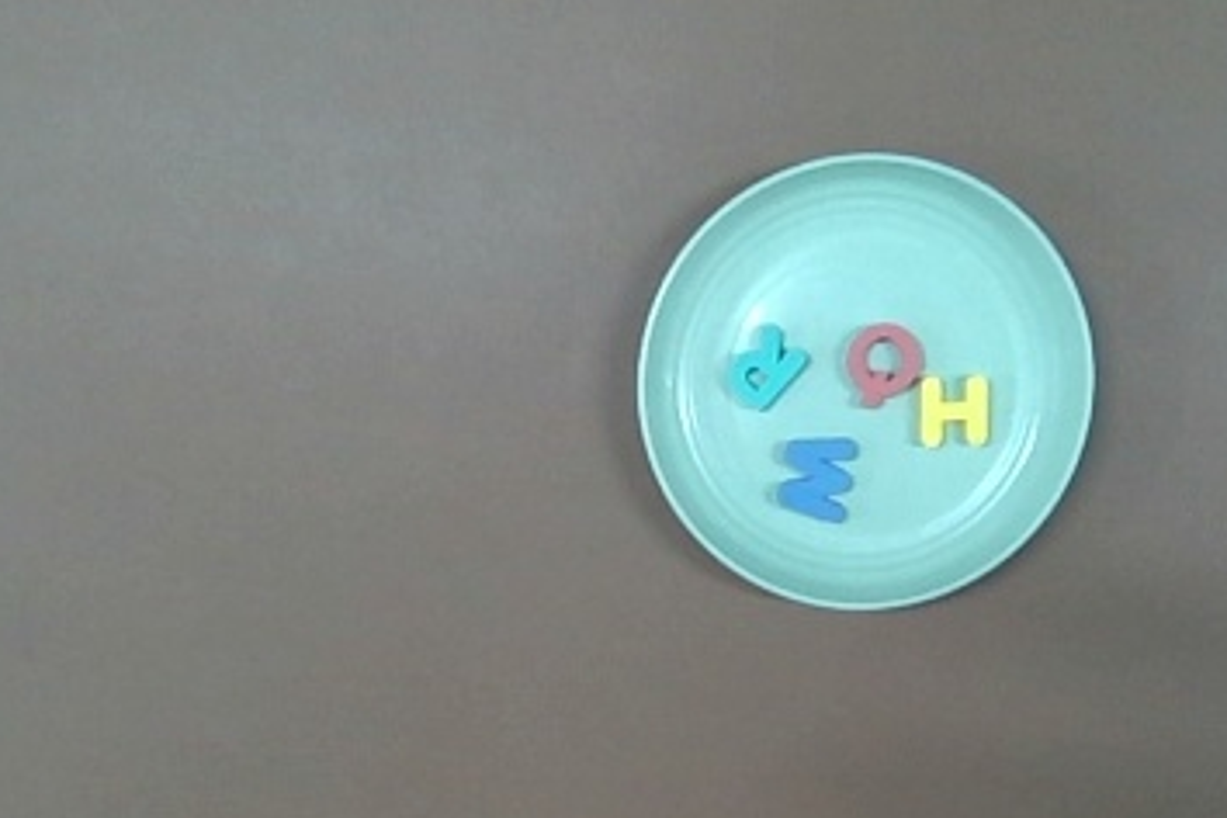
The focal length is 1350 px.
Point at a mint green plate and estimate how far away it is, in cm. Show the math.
Location: (861, 504)
Endpoints: (639, 381), (1093, 381)
Span in pixels = 1093 - 639 = 454 px
Actual span ≈ 20.0 cm
Distance = focal length × actual span / span in pixels = 1350 × 20.0 / 454 = 59.5 cm
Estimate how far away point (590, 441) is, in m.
0.63
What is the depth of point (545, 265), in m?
0.62
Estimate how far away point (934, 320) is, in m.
0.60
